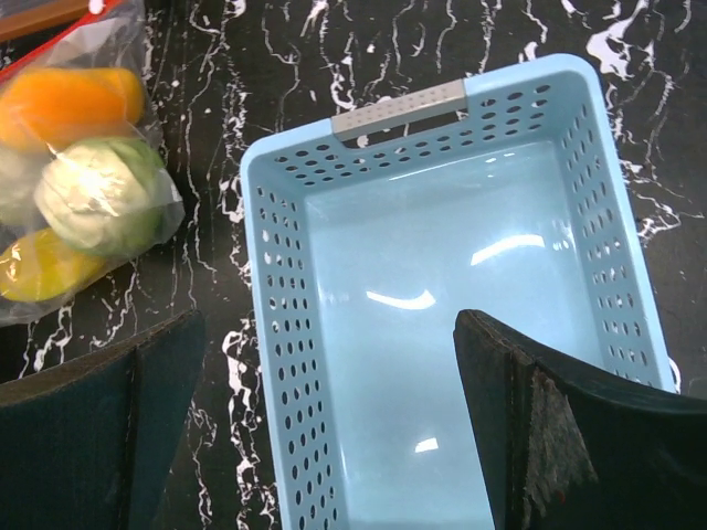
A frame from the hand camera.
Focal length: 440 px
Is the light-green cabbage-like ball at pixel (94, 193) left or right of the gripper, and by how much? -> Left 174 mm.
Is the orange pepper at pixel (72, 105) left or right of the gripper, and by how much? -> Left 200 mm.
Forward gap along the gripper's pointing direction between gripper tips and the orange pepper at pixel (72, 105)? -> Roughly 221 mm.
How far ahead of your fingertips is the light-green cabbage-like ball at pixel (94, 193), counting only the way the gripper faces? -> Roughly 157 mm.
